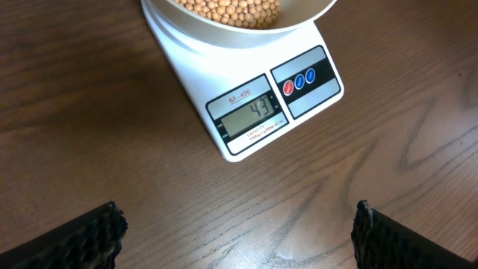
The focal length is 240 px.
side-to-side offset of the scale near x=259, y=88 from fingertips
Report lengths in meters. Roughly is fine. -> right: 0.02m
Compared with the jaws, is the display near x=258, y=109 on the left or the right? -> right
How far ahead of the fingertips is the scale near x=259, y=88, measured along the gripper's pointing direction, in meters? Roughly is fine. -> 0.16m
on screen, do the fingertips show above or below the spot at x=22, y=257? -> above
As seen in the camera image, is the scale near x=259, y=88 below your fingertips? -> no
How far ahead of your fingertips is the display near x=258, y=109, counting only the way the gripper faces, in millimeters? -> 147mm
